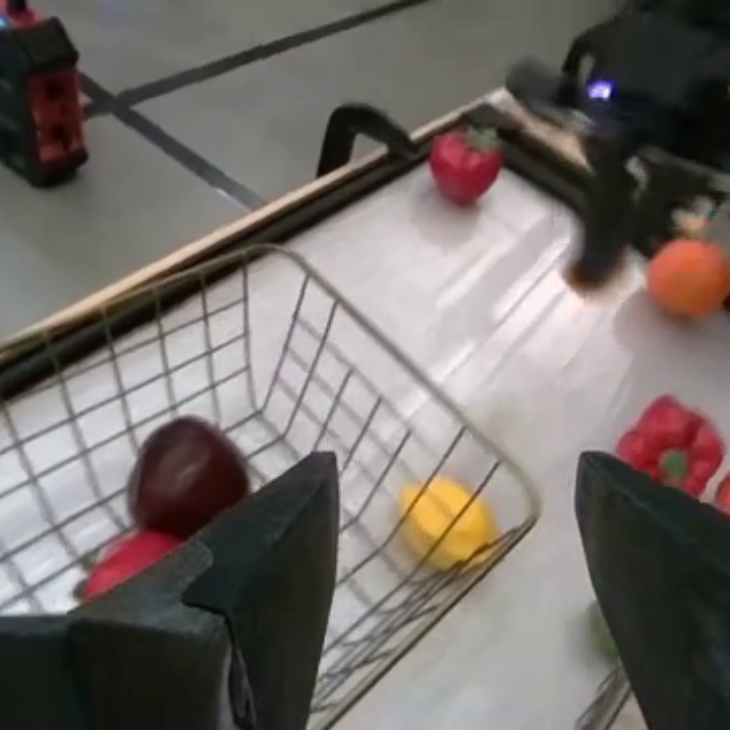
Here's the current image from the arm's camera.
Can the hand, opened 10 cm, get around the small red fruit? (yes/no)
Yes.
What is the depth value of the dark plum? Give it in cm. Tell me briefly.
35 cm, roughly.
